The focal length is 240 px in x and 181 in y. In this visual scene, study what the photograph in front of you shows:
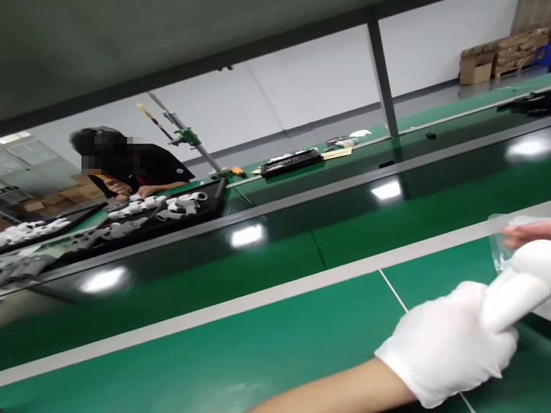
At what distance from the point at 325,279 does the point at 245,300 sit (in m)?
0.14

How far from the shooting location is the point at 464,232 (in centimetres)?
34.3

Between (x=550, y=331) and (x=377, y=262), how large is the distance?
0.771 feet

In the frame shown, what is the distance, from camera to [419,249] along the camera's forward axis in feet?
1.14

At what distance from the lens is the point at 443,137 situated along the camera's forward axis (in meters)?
0.90

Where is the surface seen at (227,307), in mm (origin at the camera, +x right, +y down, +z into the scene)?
(-77, 217, 394)

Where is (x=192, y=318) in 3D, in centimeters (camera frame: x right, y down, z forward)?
(-12.9, 23.8, 39.7)

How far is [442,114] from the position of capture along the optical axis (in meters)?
1.21

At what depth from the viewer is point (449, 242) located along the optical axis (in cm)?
33.5

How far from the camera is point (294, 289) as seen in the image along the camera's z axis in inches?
14.63

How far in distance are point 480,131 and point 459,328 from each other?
1111 millimetres

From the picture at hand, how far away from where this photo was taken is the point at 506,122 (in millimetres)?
848

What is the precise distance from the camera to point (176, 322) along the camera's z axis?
400 millimetres

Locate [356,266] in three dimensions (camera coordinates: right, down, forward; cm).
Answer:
(13.4, 13.5, 37.5)

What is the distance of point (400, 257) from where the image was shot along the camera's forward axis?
1.150 feet
